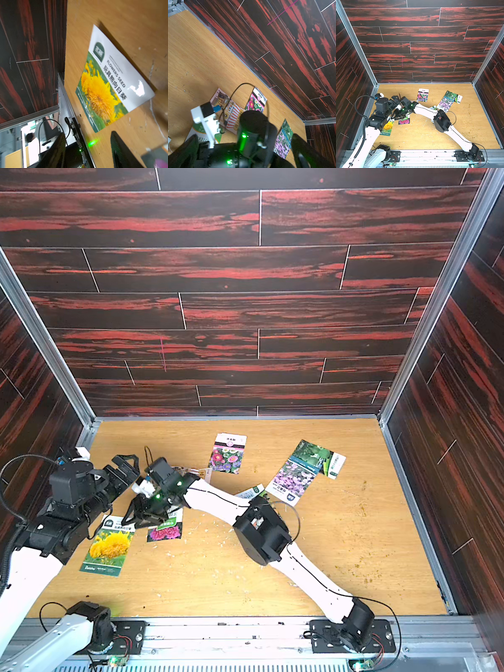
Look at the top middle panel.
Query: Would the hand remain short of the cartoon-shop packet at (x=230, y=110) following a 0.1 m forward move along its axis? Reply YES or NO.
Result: YES
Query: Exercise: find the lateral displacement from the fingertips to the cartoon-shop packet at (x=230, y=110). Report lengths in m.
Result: 0.053 m to the left
